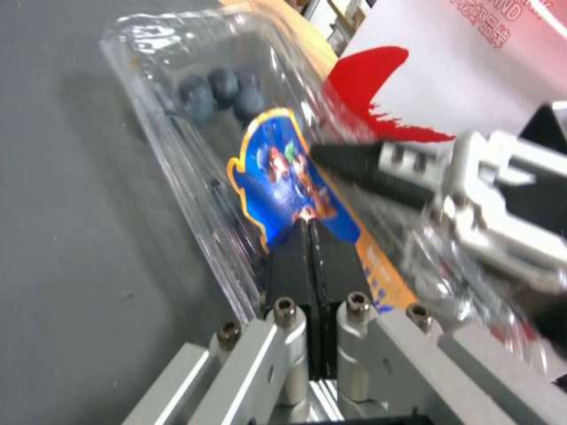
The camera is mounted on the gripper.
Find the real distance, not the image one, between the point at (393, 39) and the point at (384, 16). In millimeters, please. about 22mm
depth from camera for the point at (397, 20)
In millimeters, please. about 280mm
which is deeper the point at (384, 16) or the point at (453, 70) the point at (384, 16)
